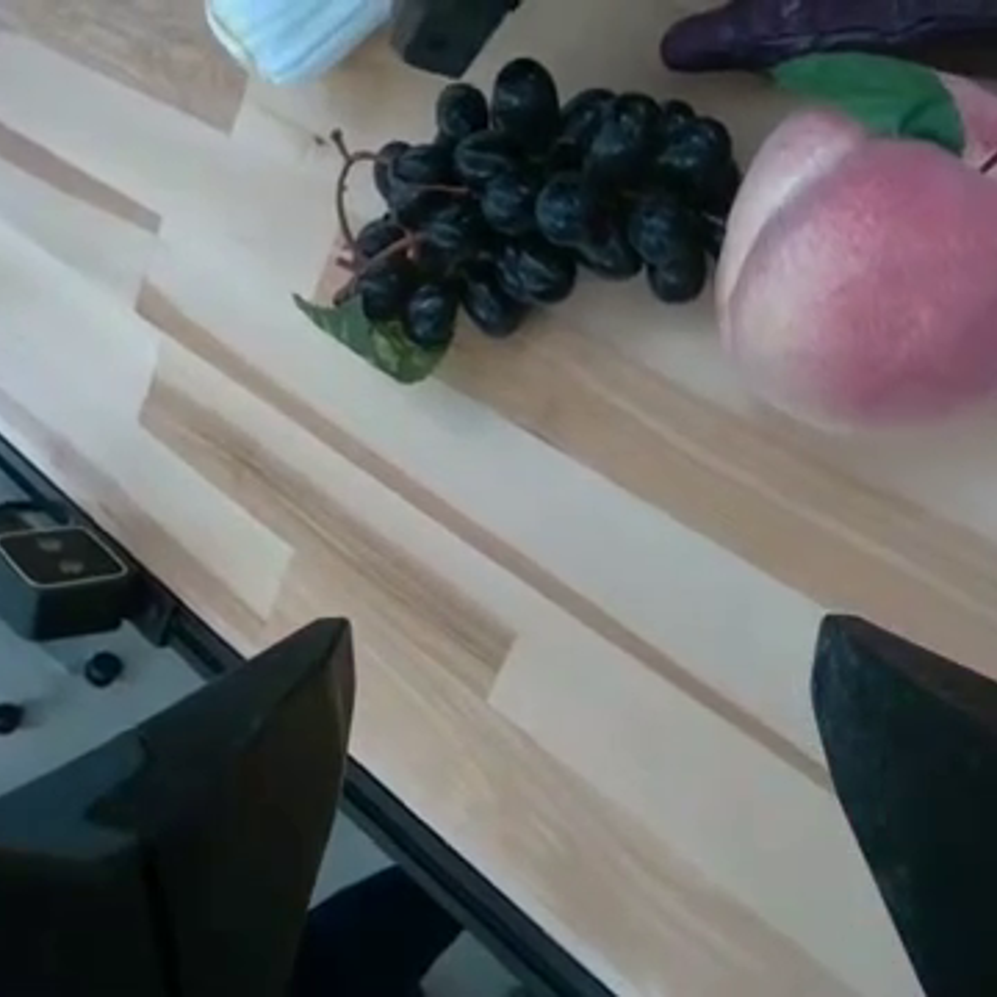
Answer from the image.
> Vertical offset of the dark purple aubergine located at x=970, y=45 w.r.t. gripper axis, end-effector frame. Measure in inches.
3.2 inches up.
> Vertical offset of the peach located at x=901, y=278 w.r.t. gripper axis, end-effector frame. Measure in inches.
1.4 inches up.
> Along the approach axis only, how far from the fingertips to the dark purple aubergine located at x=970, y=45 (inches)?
5.4 inches.
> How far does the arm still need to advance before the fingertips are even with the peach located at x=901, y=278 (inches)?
3.4 inches.
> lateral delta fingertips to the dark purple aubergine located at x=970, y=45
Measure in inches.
4.0 inches to the right.
